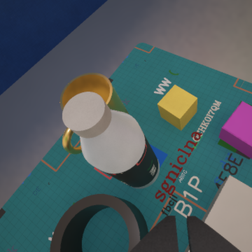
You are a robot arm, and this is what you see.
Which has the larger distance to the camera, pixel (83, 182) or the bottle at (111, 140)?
Pixel (83, 182)

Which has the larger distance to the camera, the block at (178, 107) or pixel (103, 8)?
Pixel (103, 8)

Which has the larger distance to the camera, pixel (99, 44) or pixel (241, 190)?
Pixel (99, 44)

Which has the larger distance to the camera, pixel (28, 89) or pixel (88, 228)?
Pixel (28, 89)

